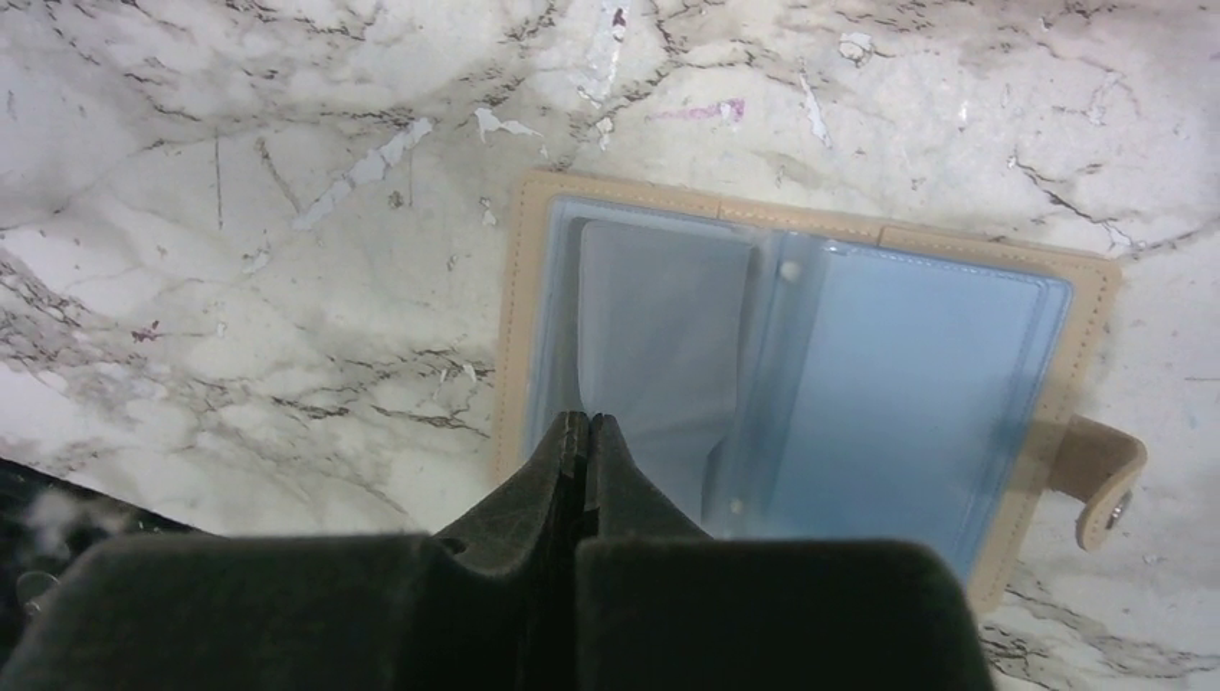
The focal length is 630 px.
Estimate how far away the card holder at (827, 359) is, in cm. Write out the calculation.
Actual size ≈ 17.3 cm
Opposite edges: (501, 339), (1143, 452)
Size in pixels = sqrt((1143 - 501)^2 + (452 - 339)^2) = 652 px
Distance = focal length * actual size / size in pixels = 630 * 17.3 / 652 = 16.7 cm
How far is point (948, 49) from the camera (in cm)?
15.2
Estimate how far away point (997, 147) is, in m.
0.155
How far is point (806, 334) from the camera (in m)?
0.170
